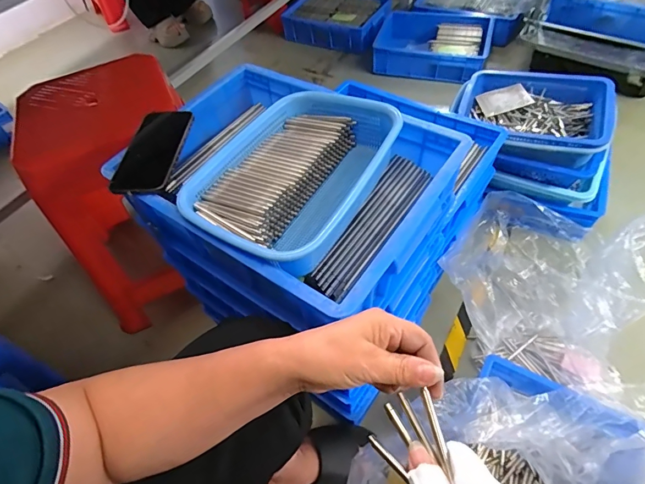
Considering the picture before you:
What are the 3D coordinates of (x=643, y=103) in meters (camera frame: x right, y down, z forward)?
(1.031, -0.447, 1.277)

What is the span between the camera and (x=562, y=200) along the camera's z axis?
94.0 cm

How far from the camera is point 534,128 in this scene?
0.903 metres

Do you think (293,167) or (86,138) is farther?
(86,138)

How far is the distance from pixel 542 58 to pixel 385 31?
0.581 metres

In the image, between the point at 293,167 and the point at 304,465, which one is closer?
the point at 293,167

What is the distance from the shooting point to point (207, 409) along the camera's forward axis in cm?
32.1

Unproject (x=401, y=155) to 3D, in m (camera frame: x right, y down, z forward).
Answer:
(0.111, -0.123, 0.555)

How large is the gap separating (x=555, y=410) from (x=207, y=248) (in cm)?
48.8

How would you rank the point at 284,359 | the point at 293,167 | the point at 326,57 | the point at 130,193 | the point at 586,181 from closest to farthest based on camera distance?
the point at 284,359
the point at 130,193
the point at 293,167
the point at 586,181
the point at 326,57

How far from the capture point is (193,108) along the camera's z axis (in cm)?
59.8

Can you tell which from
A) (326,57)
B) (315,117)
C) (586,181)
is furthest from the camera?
(326,57)

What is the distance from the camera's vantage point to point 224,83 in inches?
24.45

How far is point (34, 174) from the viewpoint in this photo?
609 millimetres

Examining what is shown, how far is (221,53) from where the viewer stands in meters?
1.498

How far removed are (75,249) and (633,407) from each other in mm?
912

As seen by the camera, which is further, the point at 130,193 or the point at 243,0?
the point at 243,0

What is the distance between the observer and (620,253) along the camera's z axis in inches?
27.48

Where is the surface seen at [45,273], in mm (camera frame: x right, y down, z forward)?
(-752, 85, 1027)

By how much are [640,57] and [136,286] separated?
1522 mm

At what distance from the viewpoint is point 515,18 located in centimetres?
147.0

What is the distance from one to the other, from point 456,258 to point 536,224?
0.255 meters

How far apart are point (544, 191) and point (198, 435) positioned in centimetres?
90.9
